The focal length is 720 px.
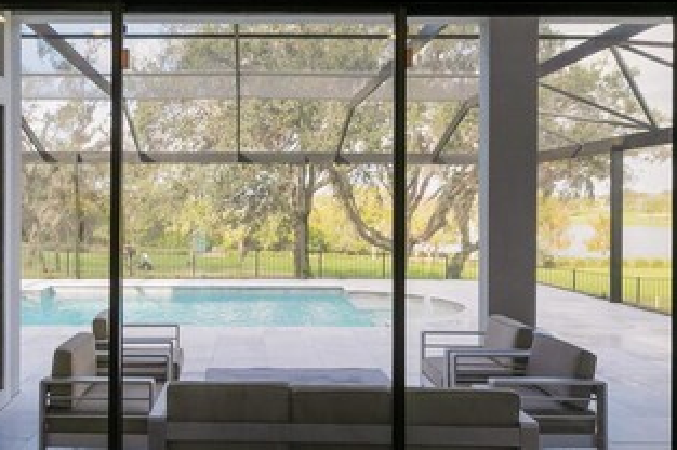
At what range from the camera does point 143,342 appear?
3121 millimetres

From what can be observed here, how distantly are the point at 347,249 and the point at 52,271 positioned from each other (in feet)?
4.25

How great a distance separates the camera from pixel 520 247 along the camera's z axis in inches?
140

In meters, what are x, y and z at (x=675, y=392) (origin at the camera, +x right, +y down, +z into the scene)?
(1.45, 0.73, 3.44)

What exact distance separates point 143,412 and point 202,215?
3.03 ft

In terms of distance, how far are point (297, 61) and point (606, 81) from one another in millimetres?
1416

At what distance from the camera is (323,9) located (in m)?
3.12

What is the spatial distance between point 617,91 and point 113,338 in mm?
2510

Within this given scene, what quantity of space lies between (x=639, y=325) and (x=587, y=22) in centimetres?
138

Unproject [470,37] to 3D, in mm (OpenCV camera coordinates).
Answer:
(581, -852, 3354)

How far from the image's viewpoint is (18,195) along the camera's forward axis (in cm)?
298

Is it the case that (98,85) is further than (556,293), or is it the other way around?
(556,293)

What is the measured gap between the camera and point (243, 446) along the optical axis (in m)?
3.20

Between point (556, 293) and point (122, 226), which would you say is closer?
point (122, 226)

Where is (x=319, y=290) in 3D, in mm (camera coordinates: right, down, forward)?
(-98, 290, 3200)

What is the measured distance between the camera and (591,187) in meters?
3.47

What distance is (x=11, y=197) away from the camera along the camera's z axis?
2.99 m

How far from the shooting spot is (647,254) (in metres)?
3.45

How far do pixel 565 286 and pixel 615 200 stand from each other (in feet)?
1.48

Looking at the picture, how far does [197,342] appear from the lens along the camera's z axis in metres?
3.18
